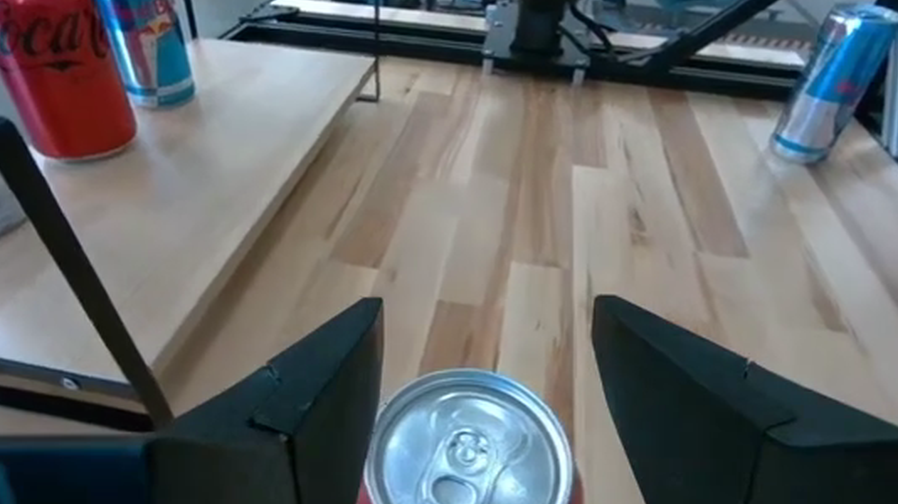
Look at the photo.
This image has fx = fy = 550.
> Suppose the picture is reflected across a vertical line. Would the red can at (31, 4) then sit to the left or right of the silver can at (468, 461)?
Right
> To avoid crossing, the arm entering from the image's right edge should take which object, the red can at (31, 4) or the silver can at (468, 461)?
The silver can
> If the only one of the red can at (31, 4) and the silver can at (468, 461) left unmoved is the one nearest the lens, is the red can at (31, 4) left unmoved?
No
